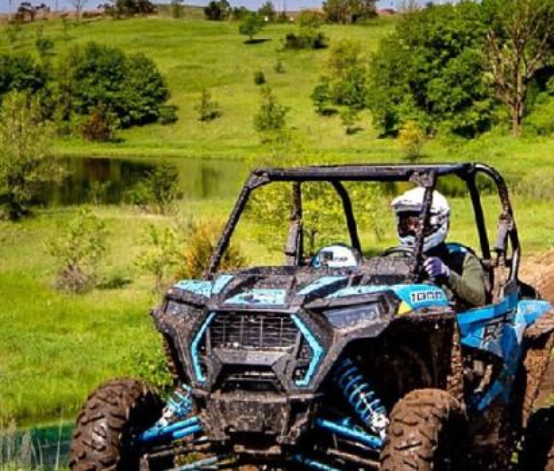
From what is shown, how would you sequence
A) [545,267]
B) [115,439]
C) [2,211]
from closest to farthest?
[115,439] → [545,267] → [2,211]

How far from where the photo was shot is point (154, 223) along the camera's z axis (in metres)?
53.0

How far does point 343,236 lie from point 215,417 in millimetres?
37038

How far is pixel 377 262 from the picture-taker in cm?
1031

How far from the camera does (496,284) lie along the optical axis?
11396 millimetres

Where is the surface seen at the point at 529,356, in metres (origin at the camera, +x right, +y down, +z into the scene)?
(2.17, 1.06, 11.82)

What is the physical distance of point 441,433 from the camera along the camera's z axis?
9.05 meters

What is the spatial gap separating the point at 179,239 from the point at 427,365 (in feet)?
121

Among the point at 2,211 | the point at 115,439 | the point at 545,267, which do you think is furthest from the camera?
the point at 2,211

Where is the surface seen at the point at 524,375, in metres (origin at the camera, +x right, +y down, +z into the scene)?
(2.12, 1.21, 11.72)

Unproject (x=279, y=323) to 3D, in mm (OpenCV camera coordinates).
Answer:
(11, 601, 9139)

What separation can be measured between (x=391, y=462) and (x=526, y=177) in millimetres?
59922

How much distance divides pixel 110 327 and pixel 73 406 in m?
8.50

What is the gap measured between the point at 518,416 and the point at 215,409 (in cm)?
356

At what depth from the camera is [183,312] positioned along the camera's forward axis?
9.58 metres

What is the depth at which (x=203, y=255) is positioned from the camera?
1563 inches

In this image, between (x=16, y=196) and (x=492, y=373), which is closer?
(x=492, y=373)

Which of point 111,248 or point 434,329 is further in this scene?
point 111,248

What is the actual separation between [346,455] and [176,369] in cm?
138

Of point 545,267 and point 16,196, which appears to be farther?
point 16,196

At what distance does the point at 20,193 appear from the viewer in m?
60.6

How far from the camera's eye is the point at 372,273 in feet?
32.1

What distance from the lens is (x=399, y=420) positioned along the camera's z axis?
910 cm
